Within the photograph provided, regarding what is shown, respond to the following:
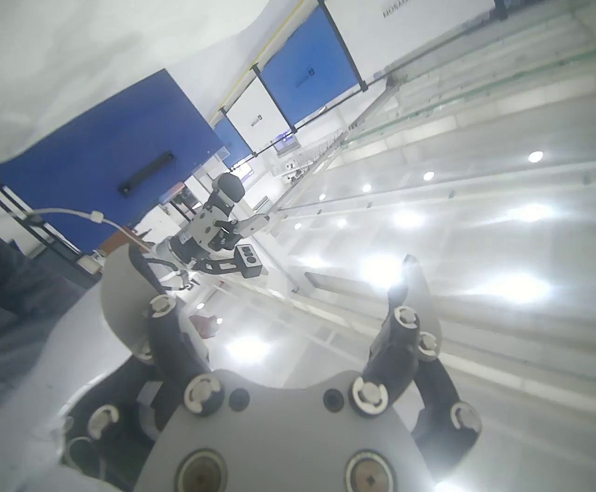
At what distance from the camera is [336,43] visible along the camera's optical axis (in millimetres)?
2500

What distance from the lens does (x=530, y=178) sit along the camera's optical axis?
2.79 m

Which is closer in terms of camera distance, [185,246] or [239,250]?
[185,246]

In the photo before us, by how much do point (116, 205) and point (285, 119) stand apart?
12.717ft

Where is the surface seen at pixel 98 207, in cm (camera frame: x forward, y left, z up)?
(43.3, 38.7, 7.8)

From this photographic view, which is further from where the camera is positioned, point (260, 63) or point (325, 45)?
point (260, 63)

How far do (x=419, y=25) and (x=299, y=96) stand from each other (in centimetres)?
172.8

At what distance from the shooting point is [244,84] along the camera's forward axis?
367.4 centimetres

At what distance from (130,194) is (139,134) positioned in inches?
4.93

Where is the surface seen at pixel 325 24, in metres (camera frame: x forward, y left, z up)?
(2.431, -0.411, 2.555)

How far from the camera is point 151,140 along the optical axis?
0.47 m

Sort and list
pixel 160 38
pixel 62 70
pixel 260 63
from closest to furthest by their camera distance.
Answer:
pixel 62 70 → pixel 160 38 → pixel 260 63

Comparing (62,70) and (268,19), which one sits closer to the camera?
(62,70)

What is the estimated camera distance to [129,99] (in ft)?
1.39

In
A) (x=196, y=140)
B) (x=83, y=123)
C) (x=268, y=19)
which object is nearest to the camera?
(x=83, y=123)

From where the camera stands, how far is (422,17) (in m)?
1.90

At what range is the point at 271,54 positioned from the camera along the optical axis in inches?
122.74

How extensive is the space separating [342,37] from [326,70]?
0.42 meters

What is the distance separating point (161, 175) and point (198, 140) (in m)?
0.13

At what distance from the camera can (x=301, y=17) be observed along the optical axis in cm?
253.8

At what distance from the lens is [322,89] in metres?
3.00

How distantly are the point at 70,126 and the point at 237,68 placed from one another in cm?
378.0

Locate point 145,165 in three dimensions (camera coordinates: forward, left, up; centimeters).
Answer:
(47.3, 31.2, 17.4)
